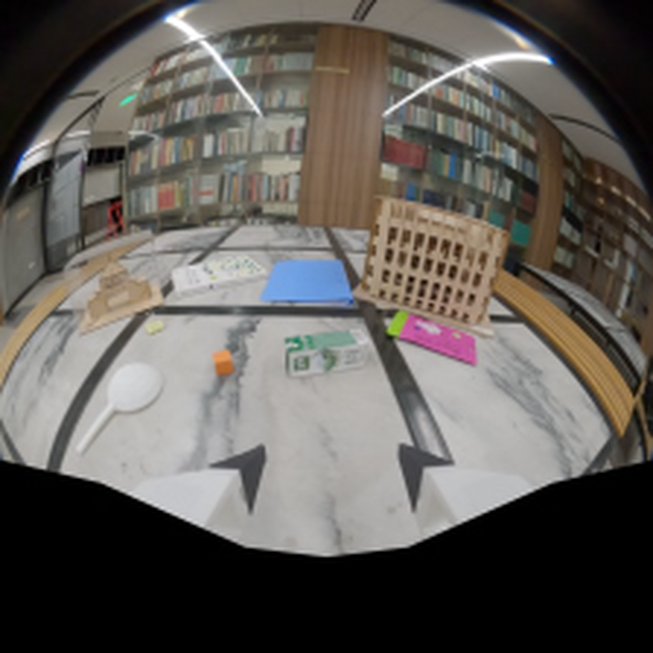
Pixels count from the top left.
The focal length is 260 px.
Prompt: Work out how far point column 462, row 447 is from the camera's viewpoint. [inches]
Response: 11.4 in

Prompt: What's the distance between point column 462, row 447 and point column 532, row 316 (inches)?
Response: 38.1 in

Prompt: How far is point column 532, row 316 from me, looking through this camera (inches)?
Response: 34.2 in

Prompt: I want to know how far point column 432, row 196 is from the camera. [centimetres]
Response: 208.8 cm

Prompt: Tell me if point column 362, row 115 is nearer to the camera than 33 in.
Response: no

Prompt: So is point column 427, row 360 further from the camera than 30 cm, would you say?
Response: yes

